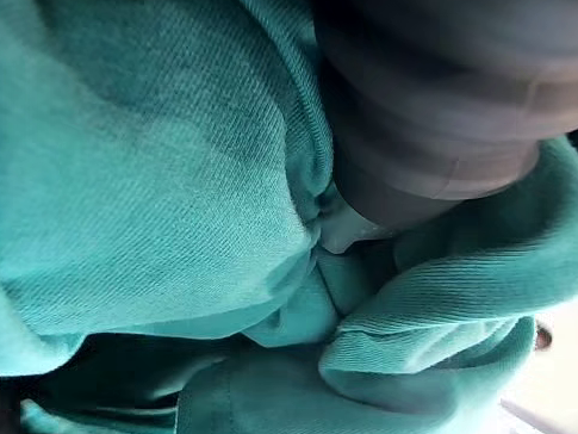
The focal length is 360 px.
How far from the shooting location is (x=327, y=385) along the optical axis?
0.102m

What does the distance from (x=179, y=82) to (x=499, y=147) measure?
6.1 cm

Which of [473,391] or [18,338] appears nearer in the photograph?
[18,338]

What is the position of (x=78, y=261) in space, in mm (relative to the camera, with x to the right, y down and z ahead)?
(-39, 8, 68)

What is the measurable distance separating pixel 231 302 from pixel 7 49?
0.059m

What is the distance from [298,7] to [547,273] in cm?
6.6

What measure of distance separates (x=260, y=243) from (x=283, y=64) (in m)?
0.033

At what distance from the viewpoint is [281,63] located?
6.3cm

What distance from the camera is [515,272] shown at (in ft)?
0.215

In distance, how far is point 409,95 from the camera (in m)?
0.063

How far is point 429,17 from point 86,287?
75 mm

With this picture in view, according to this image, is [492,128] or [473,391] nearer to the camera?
[492,128]

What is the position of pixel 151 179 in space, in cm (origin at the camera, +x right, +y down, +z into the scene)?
(-2.4, -0.7, 6.4)

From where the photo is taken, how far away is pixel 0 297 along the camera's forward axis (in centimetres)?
6.6

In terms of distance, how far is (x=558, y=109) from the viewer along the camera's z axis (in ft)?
0.203

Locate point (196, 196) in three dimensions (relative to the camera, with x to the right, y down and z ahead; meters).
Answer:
(-0.016, -0.004, 0.064)

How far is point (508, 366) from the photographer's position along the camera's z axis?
103mm

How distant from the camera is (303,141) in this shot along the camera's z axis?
6.5 centimetres

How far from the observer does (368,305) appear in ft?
0.271
